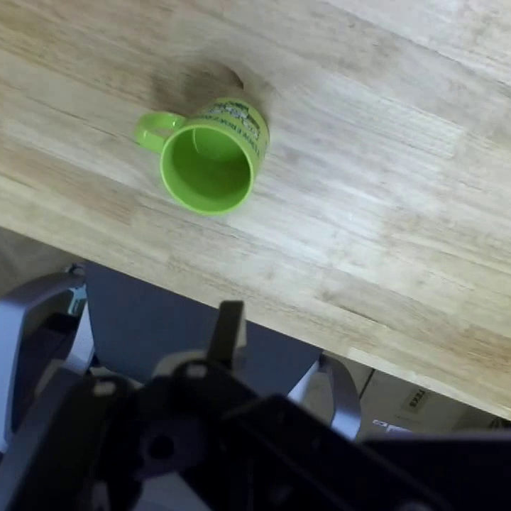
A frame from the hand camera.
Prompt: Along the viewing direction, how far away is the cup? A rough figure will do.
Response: 54 cm.

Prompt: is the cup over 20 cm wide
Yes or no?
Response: No.

